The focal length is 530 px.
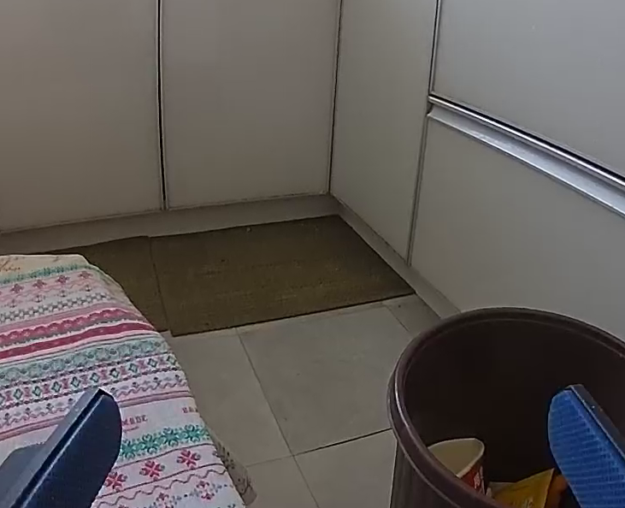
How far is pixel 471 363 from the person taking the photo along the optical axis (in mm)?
497

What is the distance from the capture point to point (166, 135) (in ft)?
3.60

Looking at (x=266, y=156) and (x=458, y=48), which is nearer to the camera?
(x=458, y=48)

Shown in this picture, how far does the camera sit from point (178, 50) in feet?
3.35

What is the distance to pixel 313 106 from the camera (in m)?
1.19

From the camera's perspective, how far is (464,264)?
0.82 meters

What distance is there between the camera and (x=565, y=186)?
1.929 ft

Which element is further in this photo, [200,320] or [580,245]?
[200,320]

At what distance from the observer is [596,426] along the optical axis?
0.293ft

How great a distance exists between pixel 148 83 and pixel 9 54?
0.31 metres

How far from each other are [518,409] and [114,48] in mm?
969

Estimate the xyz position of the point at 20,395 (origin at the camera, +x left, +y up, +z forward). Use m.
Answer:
(0.251, -0.121, 0.391)

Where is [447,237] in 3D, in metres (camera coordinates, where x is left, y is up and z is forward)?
(-0.223, 0.027, 0.853)

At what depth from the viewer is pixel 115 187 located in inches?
43.69

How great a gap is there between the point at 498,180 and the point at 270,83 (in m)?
0.61

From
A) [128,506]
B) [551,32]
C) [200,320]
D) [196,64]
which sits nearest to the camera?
[128,506]

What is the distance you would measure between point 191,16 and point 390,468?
918mm

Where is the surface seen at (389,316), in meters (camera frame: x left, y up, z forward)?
(-0.145, -0.119, 0.990)

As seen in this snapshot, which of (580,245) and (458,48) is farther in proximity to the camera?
(458,48)

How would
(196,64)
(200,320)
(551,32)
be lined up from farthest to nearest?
(196,64) → (200,320) → (551,32)

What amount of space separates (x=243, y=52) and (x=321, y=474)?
2.785 feet

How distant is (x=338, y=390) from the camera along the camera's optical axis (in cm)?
80.8

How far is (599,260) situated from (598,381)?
0.519 feet
